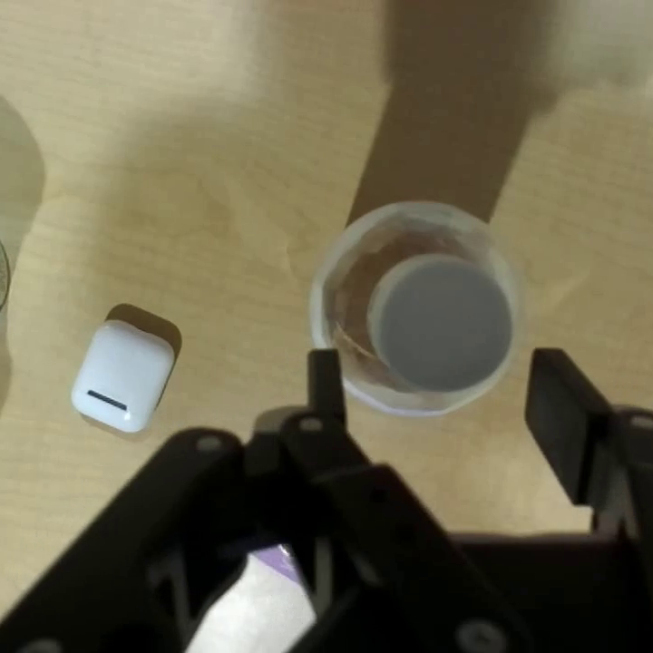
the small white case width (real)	1.7 inches
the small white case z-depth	13.5 inches
